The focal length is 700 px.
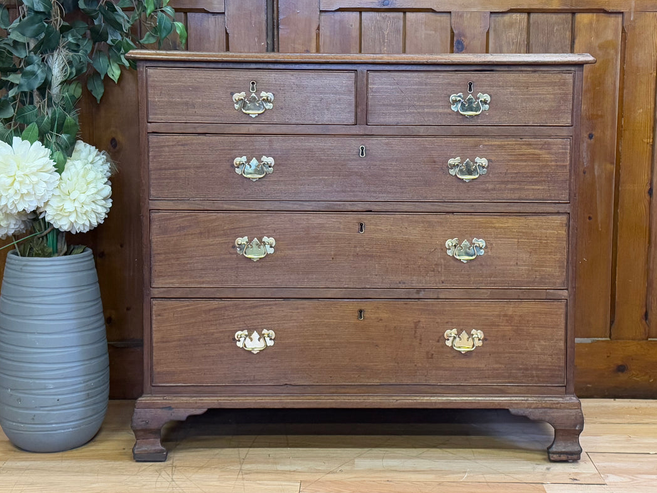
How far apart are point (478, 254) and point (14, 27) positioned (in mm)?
1308

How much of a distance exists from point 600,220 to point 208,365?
129cm

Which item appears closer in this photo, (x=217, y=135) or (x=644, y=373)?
(x=217, y=135)

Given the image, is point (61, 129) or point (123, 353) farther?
point (123, 353)

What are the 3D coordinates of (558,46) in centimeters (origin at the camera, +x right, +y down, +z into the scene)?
(71, -61, 210)

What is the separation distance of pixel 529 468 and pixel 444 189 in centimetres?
74

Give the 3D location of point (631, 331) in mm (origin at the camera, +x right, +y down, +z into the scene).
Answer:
(976, 275, 2225)

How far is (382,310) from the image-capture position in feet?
5.76

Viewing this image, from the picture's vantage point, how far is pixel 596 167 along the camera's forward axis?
7.09 ft

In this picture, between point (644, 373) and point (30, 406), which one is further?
point (644, 373)

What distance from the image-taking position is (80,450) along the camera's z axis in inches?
75.6

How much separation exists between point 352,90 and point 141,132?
1.71ft

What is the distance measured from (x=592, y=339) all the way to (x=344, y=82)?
1204 mm

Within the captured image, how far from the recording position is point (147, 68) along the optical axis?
5.57 ft

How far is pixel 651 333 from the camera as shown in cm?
222

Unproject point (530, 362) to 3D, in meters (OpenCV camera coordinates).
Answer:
(0.51, 0.29, 1.76)

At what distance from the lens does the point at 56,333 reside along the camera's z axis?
1856 millimetres

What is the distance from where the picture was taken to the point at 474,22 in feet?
6.91

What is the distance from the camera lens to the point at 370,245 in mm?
1735

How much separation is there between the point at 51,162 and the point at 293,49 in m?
0.79

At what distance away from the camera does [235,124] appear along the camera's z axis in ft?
5.60
